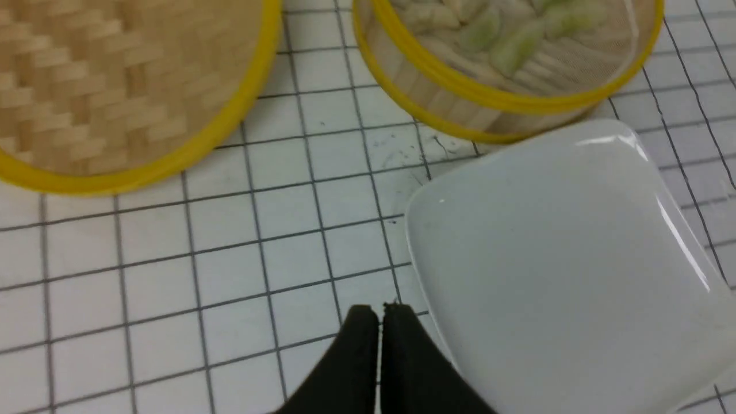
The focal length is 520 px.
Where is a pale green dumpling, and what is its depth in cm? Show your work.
Position in the image: (479, 33)
Opposite edges: (472, 21), (490, 44)
Size in pixels = sqrt((490 - 472)**2 + (44 - 21)**2) = 29 px
Real size ~ 2.5 cm
Depth = focal length * real size / size in pixels = 520 * 2.5 / 29 = 44.8 cm
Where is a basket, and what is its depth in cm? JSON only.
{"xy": [497, 114], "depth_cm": 39.5}
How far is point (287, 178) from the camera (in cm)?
40.7
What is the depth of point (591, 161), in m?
0.451
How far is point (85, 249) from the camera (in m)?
0.364
